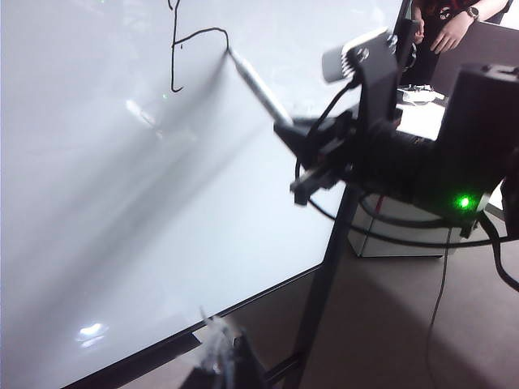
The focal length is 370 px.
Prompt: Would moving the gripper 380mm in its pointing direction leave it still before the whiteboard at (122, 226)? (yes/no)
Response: No

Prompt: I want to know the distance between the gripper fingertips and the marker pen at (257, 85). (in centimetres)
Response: 38.5

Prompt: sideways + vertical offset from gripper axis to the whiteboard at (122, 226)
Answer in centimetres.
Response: left: 16.2; down: 16.1

